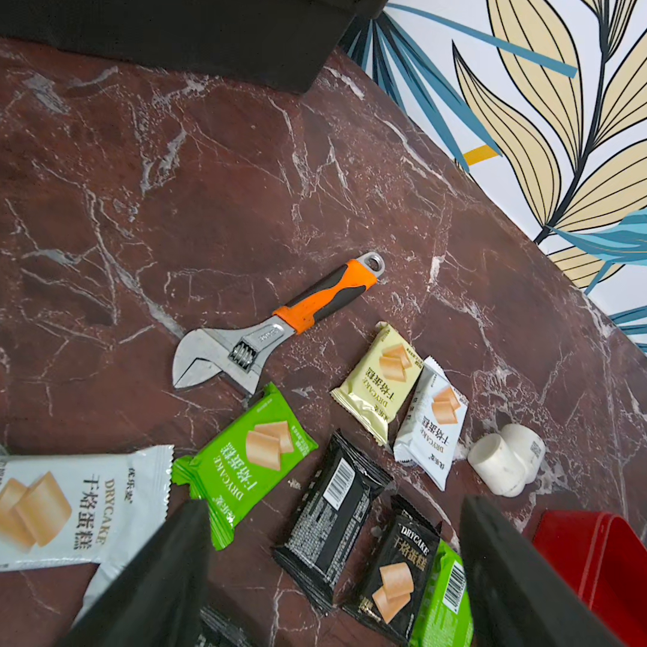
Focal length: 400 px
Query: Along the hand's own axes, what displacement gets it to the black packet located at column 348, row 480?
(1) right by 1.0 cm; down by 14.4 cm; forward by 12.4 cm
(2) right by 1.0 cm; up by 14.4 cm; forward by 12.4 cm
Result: 1
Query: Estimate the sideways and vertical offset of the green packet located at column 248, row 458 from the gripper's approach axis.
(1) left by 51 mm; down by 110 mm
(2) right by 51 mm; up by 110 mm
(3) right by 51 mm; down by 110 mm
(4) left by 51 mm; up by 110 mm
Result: 1
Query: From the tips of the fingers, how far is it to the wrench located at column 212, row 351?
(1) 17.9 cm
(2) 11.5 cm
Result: 1
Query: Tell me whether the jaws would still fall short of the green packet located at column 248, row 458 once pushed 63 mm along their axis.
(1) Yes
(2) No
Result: 1
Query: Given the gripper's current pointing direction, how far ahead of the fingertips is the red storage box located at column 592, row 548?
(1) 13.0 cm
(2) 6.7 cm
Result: 1
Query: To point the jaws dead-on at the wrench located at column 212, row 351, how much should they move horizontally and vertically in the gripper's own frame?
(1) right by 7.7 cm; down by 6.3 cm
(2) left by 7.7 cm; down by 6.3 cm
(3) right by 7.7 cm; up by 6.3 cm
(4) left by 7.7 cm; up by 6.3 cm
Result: 2
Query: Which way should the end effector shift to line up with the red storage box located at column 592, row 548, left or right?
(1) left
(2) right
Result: 2
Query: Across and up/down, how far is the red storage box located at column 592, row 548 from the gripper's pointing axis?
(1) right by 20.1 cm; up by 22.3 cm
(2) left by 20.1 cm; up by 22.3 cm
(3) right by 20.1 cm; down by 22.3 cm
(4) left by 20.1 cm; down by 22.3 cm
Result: 3
